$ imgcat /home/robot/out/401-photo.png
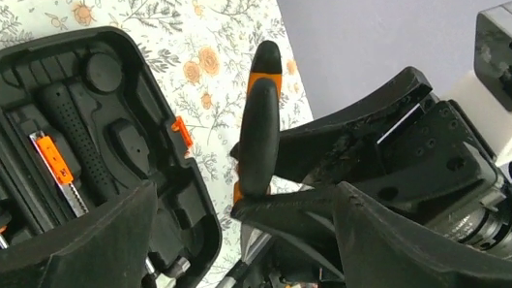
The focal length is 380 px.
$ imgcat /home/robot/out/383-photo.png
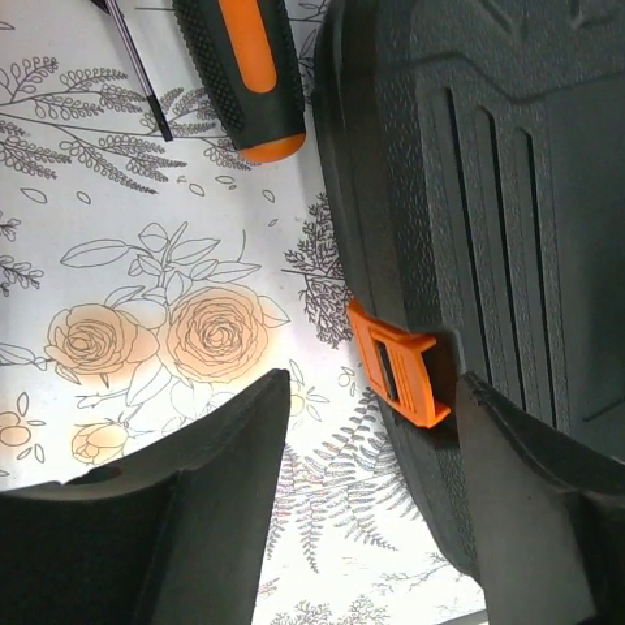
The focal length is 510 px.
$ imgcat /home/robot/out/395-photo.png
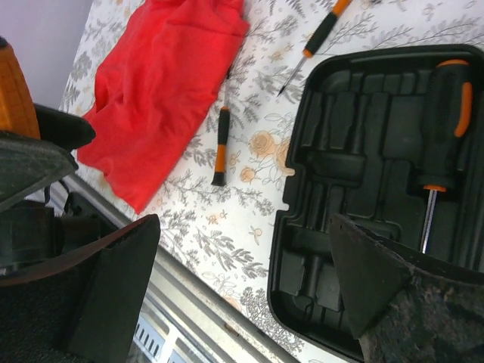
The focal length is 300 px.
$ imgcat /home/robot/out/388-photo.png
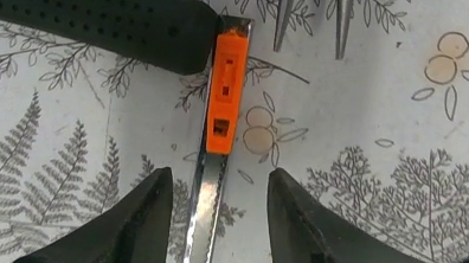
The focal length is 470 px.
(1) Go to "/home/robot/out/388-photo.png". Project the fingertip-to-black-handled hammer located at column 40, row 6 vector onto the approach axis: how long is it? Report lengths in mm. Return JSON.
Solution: {"estimate_mm": 30}
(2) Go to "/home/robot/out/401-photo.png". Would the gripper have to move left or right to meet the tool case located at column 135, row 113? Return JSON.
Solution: {"estimate": "left"}
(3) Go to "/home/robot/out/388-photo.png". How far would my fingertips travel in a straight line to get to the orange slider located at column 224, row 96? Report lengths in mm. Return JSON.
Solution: {"estimate_mm": 26}
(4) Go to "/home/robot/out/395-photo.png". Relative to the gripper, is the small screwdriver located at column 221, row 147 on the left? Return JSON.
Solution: {"estimate": true}
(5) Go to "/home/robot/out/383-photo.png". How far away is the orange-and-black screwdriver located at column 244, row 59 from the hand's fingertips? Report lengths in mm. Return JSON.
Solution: {"estimate_mm": 99}
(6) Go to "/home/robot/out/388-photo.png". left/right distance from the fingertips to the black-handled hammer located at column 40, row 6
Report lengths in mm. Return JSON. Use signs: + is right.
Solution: {"right_mm": -52}
